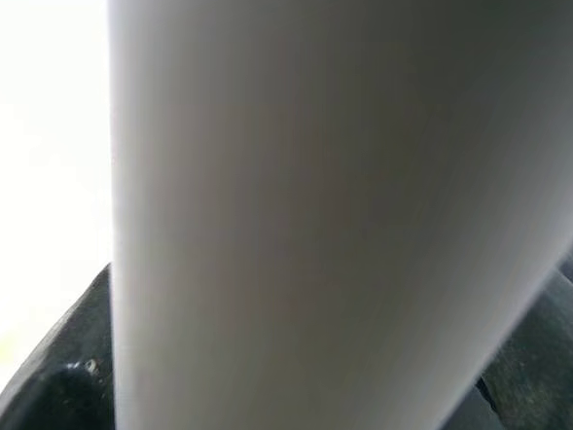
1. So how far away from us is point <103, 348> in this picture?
61 millimetres.
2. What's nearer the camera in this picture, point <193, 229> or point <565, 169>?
Point <193, 229>.
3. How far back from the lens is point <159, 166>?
64 millimetres.
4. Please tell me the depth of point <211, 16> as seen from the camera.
56 millimetres.
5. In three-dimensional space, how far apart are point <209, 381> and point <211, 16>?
52 millimetres.
